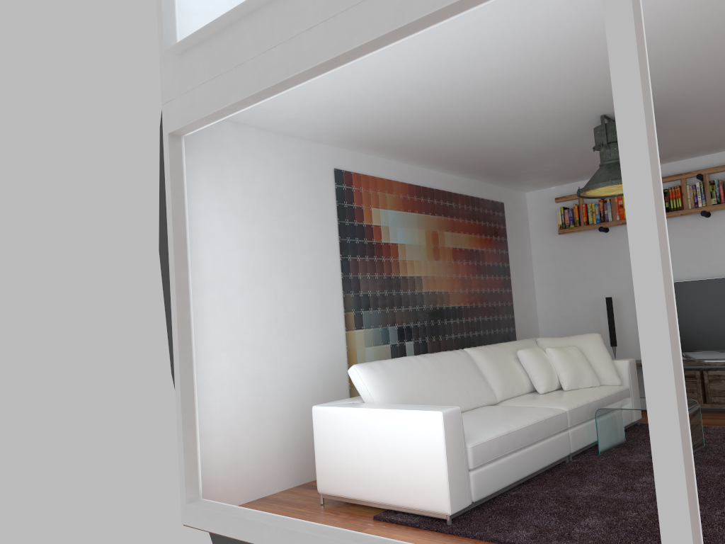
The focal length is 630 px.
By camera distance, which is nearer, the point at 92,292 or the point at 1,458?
the point at 1,458

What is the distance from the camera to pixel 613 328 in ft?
21.7

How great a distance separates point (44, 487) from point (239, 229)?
2189 millimetres

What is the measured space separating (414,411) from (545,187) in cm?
468

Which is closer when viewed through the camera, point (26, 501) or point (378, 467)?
point (378, 467)

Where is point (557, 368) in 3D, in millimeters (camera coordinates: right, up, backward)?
(1614, -800, -5197)

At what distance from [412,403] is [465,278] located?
253cm

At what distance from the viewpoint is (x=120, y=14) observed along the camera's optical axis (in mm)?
5129

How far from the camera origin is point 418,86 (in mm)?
3864

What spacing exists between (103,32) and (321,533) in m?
4.26

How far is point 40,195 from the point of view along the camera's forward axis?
187 inches

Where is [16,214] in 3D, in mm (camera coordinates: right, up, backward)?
(-2515, 420, -4566)

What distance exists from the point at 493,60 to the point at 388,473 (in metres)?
2.39

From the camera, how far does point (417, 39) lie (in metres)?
3.21

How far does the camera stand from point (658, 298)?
6.14 feet

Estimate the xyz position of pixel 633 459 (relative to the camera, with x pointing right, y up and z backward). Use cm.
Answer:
(186, -128, -431)

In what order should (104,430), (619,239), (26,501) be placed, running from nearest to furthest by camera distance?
(26,501)
(104,430)
(619,239)

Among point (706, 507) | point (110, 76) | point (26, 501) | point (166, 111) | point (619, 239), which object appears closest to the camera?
point (706, 507)

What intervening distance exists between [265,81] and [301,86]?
536mm

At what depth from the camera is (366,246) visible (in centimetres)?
517

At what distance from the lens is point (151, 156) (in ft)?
18.2

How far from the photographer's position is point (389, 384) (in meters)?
3.95
